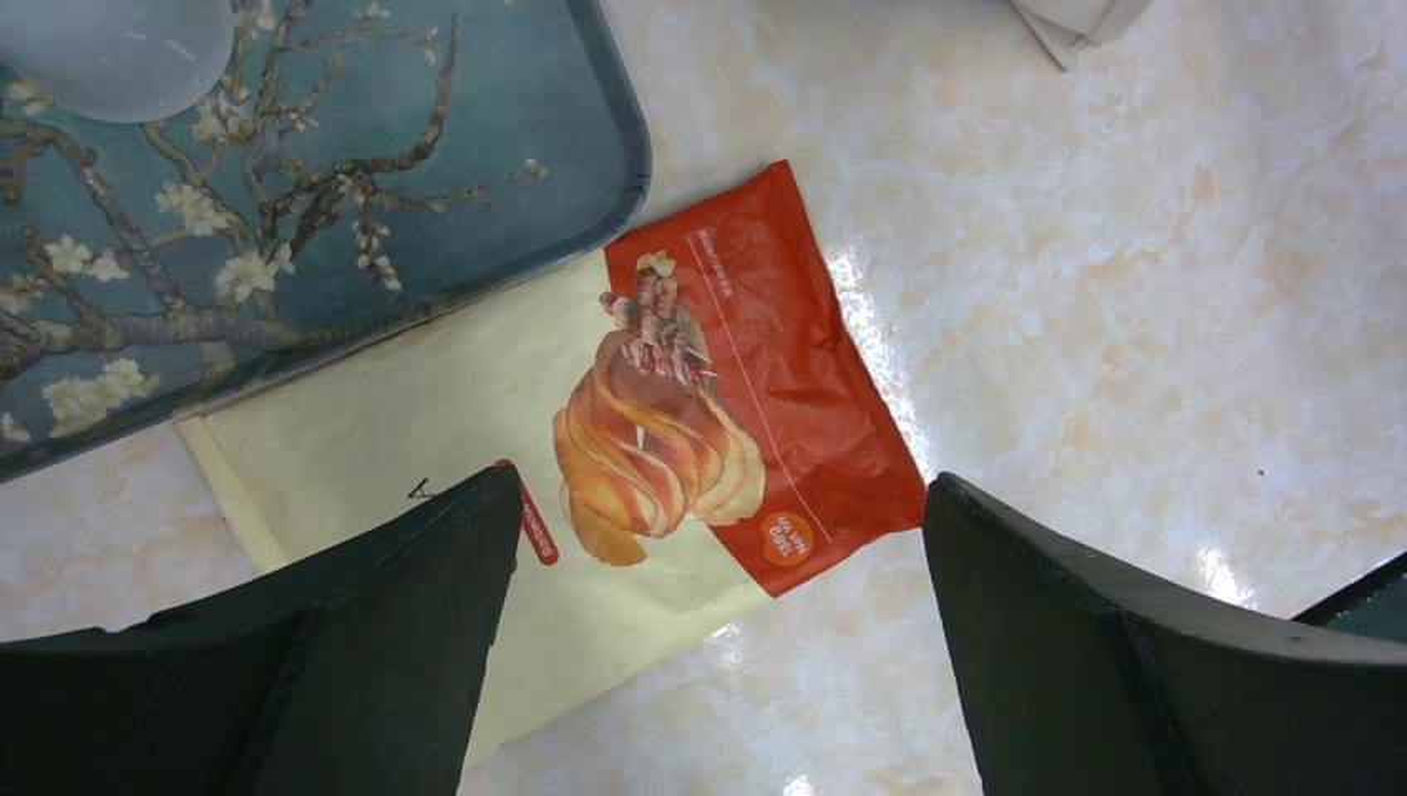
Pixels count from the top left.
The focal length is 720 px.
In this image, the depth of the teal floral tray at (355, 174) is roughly 31.2 cm.
